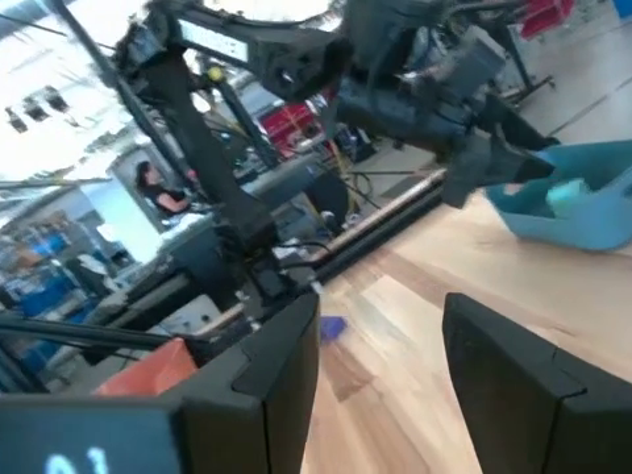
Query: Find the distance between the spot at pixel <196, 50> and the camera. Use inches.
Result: Around 19.1 in
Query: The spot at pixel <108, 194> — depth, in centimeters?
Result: Around 391.7 cm
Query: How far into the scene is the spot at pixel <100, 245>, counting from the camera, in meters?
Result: Around 3.912 m
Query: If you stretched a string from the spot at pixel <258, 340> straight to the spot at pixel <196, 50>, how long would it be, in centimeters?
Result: Around 48.4 cm
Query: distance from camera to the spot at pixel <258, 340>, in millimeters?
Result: Around 77 mm
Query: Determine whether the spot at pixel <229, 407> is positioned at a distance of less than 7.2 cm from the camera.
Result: Yes
